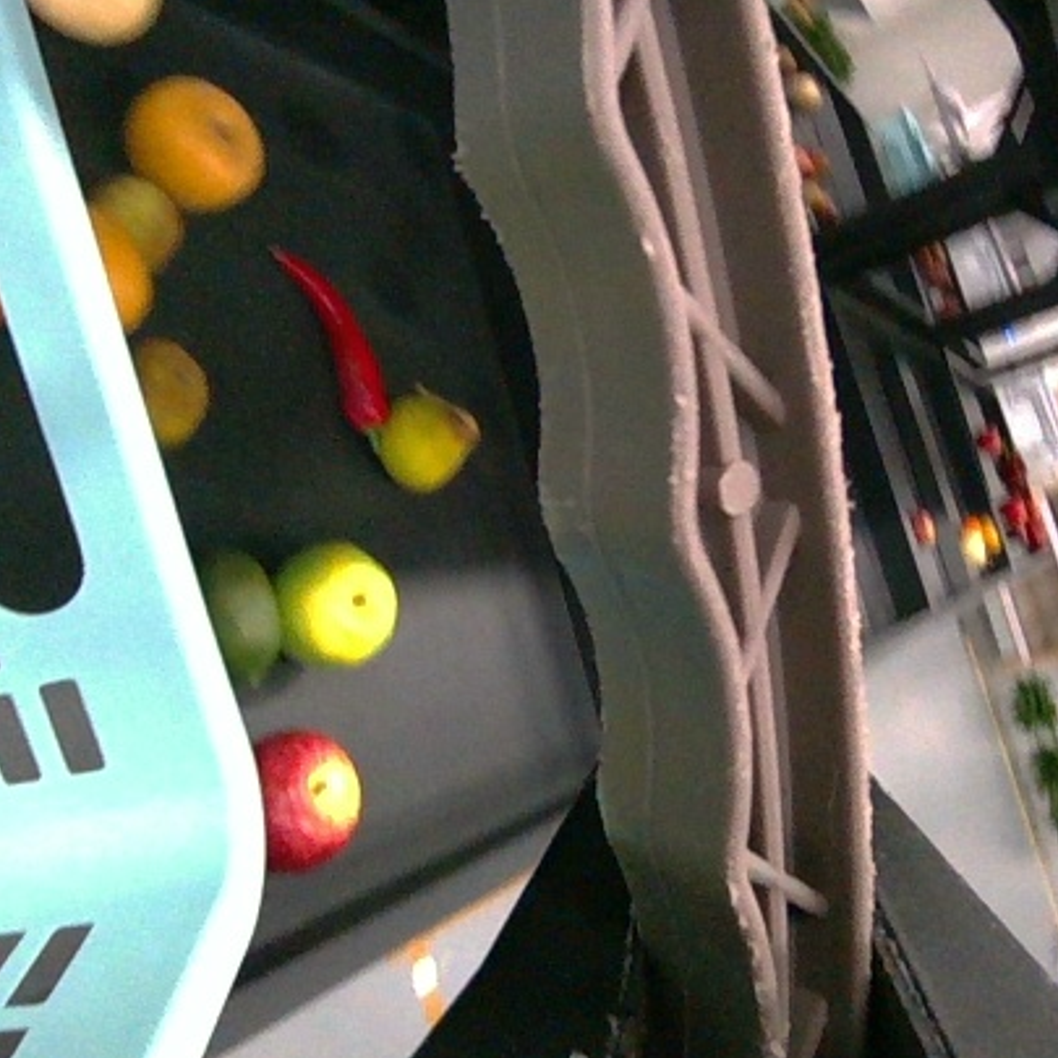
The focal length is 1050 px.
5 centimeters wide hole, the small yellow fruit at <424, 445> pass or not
no

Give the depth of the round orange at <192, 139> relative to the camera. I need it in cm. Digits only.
65.5

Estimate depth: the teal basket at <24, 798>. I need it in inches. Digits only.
9.1

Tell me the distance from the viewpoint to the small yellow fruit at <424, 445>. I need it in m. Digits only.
0.799

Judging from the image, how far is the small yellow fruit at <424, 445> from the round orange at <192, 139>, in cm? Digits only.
26.3

